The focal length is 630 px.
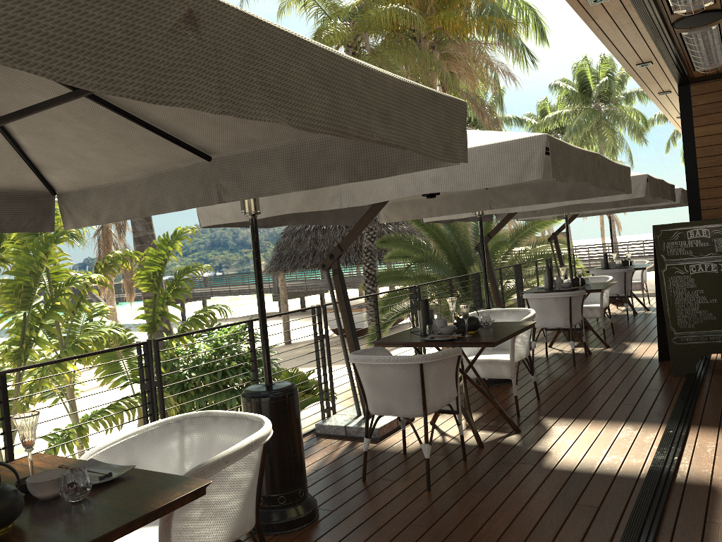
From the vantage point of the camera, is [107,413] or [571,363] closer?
[571,363]

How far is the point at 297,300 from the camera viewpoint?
5755 cm

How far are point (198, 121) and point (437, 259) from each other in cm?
1129

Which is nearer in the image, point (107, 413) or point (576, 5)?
point (576, 5)

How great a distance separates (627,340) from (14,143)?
280 inches

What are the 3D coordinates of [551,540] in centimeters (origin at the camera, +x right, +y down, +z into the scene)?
(88, 129, 287)

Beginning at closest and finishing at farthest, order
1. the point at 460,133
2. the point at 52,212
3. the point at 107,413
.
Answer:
the point at 460,133 → the point at 52,212 → the point at 107,413

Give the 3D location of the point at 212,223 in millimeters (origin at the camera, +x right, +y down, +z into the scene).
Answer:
(-987, -237, 4159)

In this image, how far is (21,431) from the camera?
78.0 inches

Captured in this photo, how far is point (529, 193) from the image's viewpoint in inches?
213

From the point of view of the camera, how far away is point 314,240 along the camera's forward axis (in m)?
23.3

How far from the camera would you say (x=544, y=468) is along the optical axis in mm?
3761

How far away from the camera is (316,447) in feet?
15.0

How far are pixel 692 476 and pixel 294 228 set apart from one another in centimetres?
2181

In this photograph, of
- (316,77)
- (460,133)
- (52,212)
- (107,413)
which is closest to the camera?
(316,77)

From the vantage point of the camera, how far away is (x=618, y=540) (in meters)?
2.81

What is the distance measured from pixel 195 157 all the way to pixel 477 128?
162 ft

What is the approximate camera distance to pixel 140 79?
3.19 ft

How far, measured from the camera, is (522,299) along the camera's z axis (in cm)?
965

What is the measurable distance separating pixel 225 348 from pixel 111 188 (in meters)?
7.77

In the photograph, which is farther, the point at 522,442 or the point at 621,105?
the point at 621,105

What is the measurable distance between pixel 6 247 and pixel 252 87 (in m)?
10.2

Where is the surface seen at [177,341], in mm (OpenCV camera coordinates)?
(-2803, 1253, 9541)
